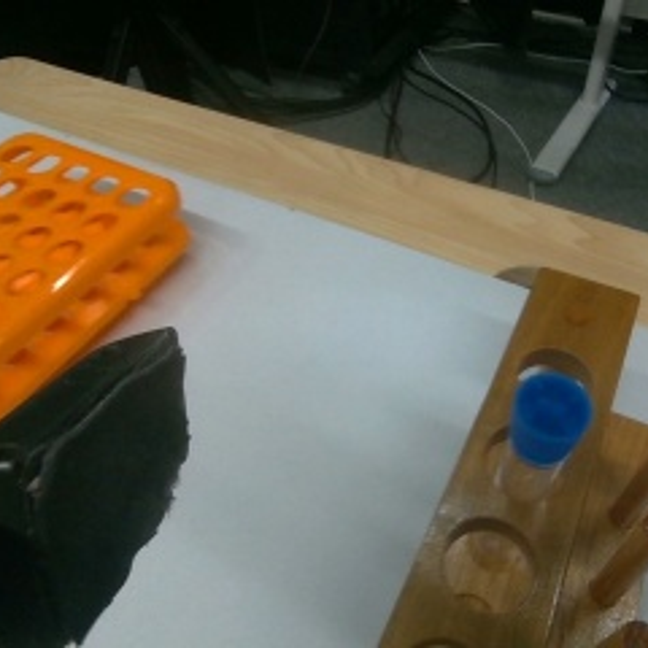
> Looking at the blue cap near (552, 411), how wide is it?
Approximately 20 millimeters.
